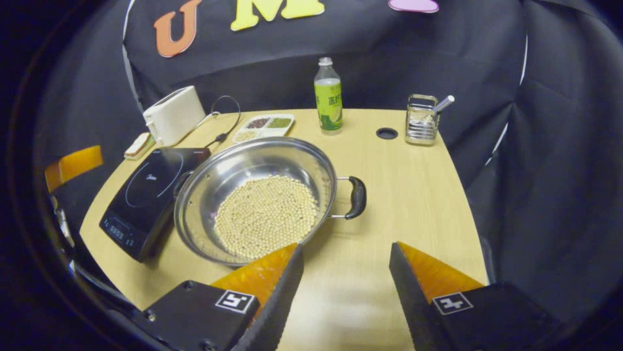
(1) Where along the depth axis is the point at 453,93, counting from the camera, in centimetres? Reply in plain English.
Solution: 57.5 centimetres from the camera.
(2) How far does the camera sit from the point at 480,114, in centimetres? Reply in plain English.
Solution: Depth: 58.6 centimetres.
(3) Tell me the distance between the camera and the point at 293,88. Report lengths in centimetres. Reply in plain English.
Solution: That's 70.8 centimetres.
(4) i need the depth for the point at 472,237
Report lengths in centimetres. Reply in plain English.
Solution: Roughly 24.5 centimetres.
